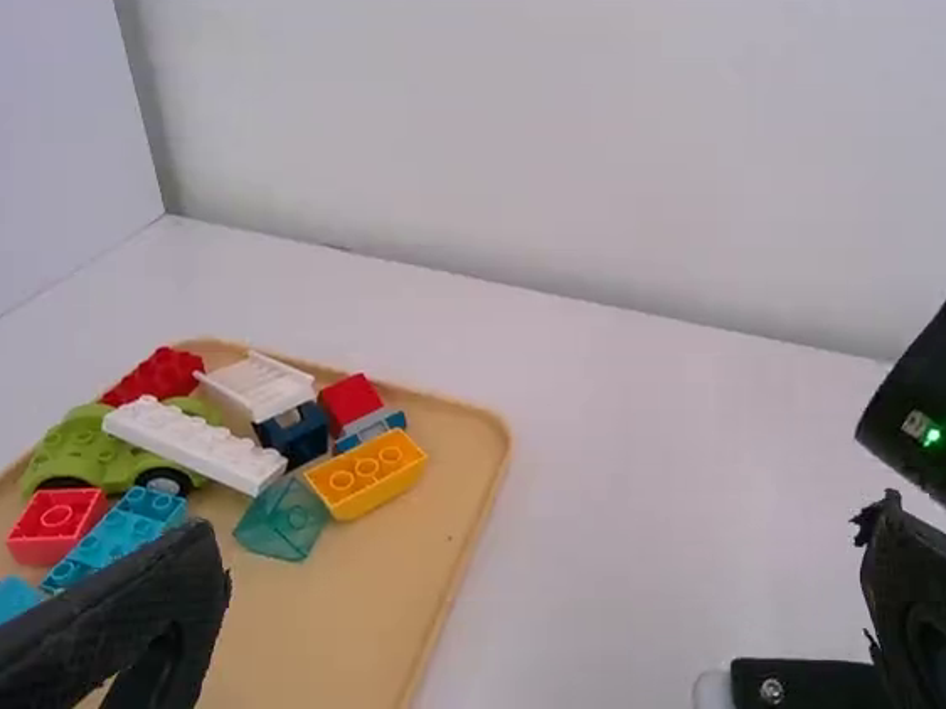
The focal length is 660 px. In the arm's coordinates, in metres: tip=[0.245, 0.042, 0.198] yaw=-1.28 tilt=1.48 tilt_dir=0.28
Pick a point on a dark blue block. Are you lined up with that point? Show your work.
Dark blue block: pixel (297, 435)
Where the gripper would land if it went straight down: below the image
Gap right in the image ≈ -0.124 m
Gap up in the image ≈ 0.233 m
Image right, in the arm's axes = (cos(yaw), sin(yaw)) = (cos(-1.28), sin(-1.28)) = (0.287, -0.958)
Image up, in the arm's axes = (-sin(yaw), cos(yaw)) = (0.958, 0.287)
Move = gap right × image right + gap up × image up = -0.124 × (0.287, -0.958) + 0.233 × (0.958, 0.287) = (0.188, 0.186) m
Target = tip + move = (0.245, 0.042) + (0.188, 0.186) = (0.433, 0.228) m
Length of the move = √(0.188² + 0.186²) = 0.264 m
Lined up (within 0.02 m)? 0.264 ≥ 0.02, so no
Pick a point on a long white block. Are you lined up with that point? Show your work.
Long white block: pixel (192, 443)
Where the gripper would land if it went straight down: below the image
Gap right in the image ≈ -0.177 m
Gap up in the image ≈ 0.214 m
Image right, in the arm's axes = (cos(yaw), sin(yaw)) = (cos(-1.28), sin(-1.28)) = (0.287, -0.958)
Image up, in the arm's axes = (-sin(yaw), cos(yaw)) = (0.958, 0.287)
Move = gap right × image right + gap up × image up = -0.177 × (0.287, -0.958) + 0.214 × (0.958, 0.287) = (0.154, 0.231) m
Target = tip + move = (0.245, 0.042) + (0.154, 0.231) = (0.399, 0.273) m
Length of the move = √(0.154² + 0.231²) = 0.278 m
Lined up (within 0.02 m)? 0.278 ≥ 0.02, so no
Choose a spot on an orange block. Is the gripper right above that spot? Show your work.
Orange block: pixel (367, 475)
Where the gripper would land if it went straight down: below the image
Gap right in the image ≈ -0.078 m
Gap up in the image ≈ 0.212 m
Image right, in the arm's axes = (cos(yaw), sin(yaw)) = (cos(-1.28), sin(-1.28)) = (0.287, -0.958)
Image up, in the arm's axes = (-sin(yaw), cos(yaw)) = (0.958, 0.287)
Move = gap right × image right + gap up × image up = -0.078 × (0.287, -0.958) + 0.212 × (0.958, 0.287) = (0.181, 0.136) m
Target = tip + move = (0.245, 0.042) + (0.181, 0.136) = (0.426, 0.178) m
Length of the move = √(0.181² + 0.136²) = 0.226 m
Lined up (within 0.02 m)? 0.226 ≥ 0.02, so no
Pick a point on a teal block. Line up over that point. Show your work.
Teal block: pixel (281, 521)
Where the gripper would land if it went straight down: below the image
Gap right in the image ≈ -0.119 m
Gap up in the image ≈ 0.185 m
Image right, in the arm's axes = (cos(yaw), sin(yaw)) = (cos(-1.28), sin(-1.28)) = (0.287, -0.958)
Image up, in the arm's axes = (-sin(yaw), cos(yaw)) = (0.958, 0.287)
Move = gap right × image right + gap up × image up = -0.119 × (0.287, -0.958) + 0.185 × (0.958, 0.287) = (0.143, 0.167) m
Target = tip + move = (0.245, 0.042) + (0.143, 0.167) = (0.388, 0.209) m
Length of the move = √(0.143² + 0.167²) = 0.220 m
Lined up before the move (within 0.02 m)? 0.220 ≥ 0.02, so no
